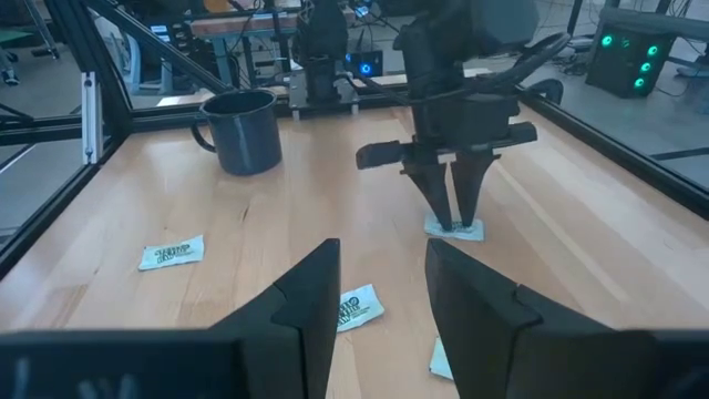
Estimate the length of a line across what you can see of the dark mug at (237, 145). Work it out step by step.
Physical size ≈ 12.5 cm
Endpoints: (232, 92), (240, 175)
Size in pixels = √((240 - 232)² + (175 - 92)²) = 83 px
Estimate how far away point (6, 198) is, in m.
1.998
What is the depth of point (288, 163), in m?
0.525
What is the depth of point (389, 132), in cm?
59.5
